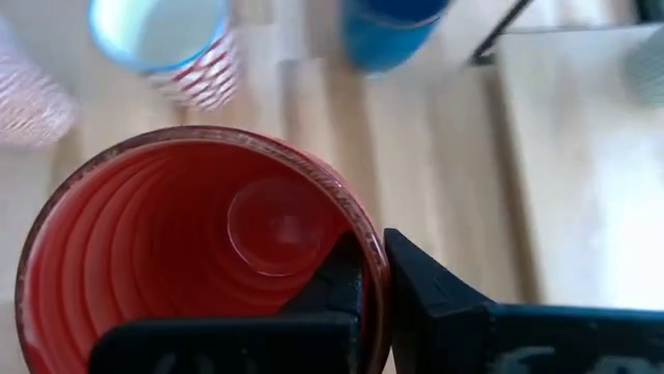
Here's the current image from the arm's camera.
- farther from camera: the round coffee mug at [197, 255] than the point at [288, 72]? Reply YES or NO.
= NO
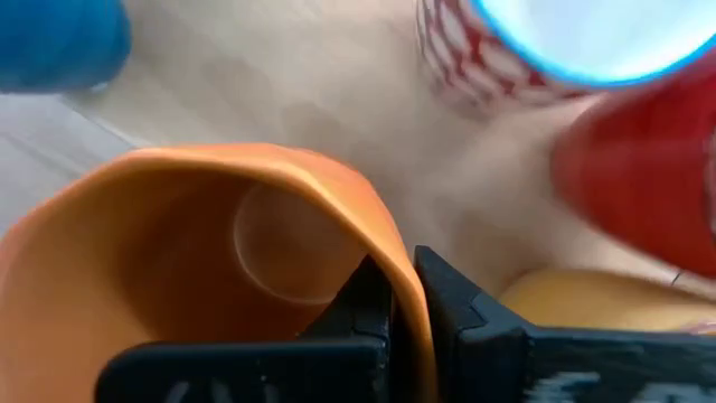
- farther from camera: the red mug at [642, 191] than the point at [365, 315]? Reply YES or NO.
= YES
